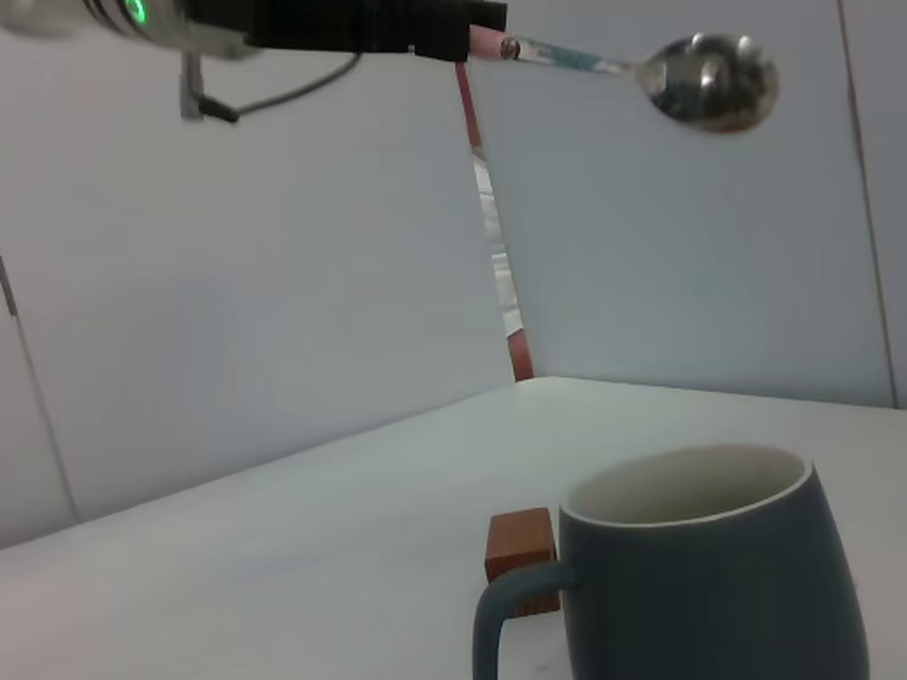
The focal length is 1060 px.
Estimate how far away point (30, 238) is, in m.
0.801
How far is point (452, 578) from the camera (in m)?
0.548
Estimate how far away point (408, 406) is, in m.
0.961
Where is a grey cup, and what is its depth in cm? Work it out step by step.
Location: (718, 647)
Endpoints: (475, 622), (862, 622)
Apparent size = 862 - 475 = 387 px
Actual size ≈ 11.8 cm
Distance from the camera = focal length · actual size / apparent size = 1060 · 11.8 / 387 = 32.3 cm
